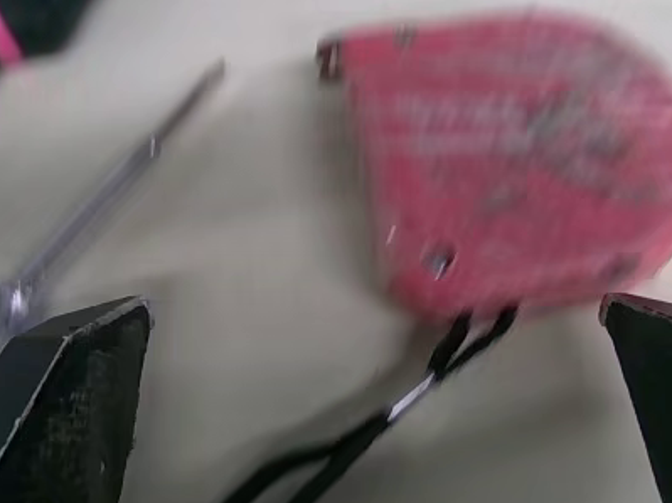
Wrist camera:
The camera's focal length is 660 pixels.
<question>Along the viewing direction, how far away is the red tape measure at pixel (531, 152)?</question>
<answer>106mm.</answer>
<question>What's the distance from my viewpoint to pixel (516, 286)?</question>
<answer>95mm.</answer>
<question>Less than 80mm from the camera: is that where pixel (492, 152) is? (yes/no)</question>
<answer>No.</answer>
